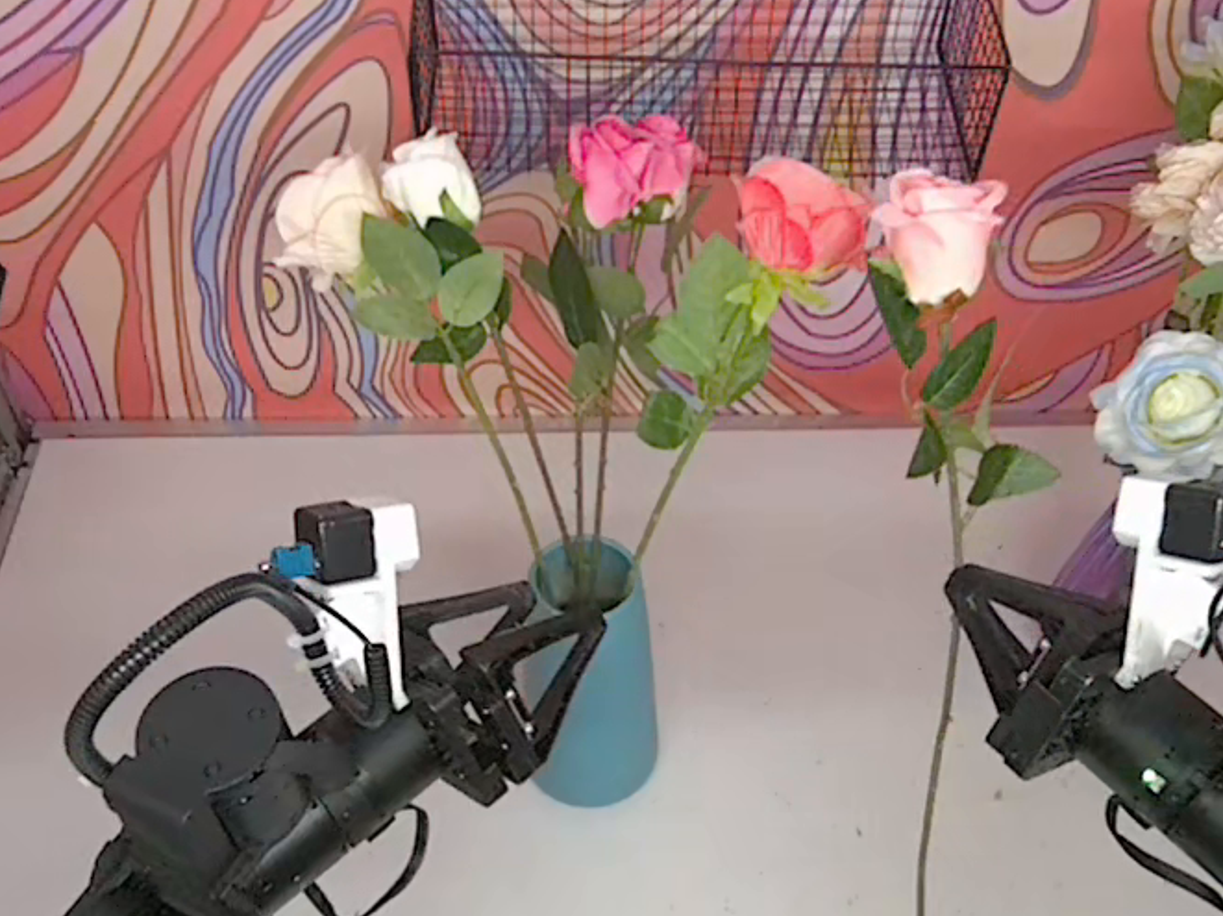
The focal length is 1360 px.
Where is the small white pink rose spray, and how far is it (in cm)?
(393, 230), 75.2 cm
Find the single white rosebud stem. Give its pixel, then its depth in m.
(443, 274), 0.761 m
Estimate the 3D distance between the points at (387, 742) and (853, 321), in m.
0.740
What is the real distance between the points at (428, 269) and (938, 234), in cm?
29.6
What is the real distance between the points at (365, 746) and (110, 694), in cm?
15.1
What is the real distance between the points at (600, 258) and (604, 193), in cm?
3.8
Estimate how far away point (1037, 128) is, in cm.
105.2
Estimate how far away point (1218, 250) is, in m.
0.827
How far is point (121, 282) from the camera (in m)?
1.156
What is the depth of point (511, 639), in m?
0.618
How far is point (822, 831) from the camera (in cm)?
99.8
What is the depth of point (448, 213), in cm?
74.5
